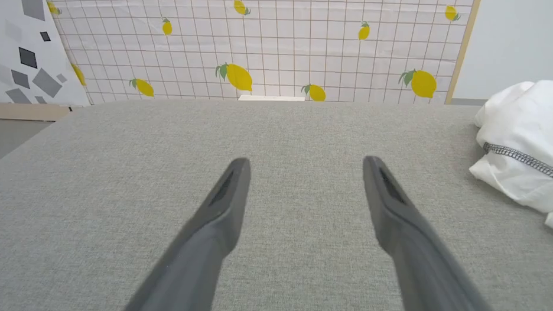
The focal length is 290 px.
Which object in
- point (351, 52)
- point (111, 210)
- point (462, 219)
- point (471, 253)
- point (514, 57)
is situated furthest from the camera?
point (514, 57)

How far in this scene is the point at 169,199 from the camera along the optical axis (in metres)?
0.266

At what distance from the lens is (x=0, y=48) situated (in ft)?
3.243

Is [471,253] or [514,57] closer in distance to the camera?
[471,253]

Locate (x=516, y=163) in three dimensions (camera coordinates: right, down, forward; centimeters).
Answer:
(20.2, 0.7, 22.8)

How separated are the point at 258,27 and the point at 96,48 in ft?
1.799

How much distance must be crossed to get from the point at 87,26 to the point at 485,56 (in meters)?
1.342

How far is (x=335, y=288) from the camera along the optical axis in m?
0.193

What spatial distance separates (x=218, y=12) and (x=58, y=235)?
0.774 m

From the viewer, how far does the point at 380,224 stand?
91 mm

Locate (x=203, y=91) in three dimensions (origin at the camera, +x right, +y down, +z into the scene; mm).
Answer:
(-251, -221, 999)

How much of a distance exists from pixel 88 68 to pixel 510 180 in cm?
118.9

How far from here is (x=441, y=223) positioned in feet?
0.744

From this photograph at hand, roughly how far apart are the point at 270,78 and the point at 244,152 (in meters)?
0.671

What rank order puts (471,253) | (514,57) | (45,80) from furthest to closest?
(45,80) → (514,57) → (471,253)

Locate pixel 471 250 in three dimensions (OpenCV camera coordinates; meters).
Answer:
(0.144, 0.071, 0.206)

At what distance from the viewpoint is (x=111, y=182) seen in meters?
0.293

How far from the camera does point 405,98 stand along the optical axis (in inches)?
35.96

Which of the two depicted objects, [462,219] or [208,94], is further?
[208,94]

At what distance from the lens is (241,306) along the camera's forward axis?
0.188 meters

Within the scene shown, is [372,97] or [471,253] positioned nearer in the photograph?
[471,253]

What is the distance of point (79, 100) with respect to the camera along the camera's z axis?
1076mm
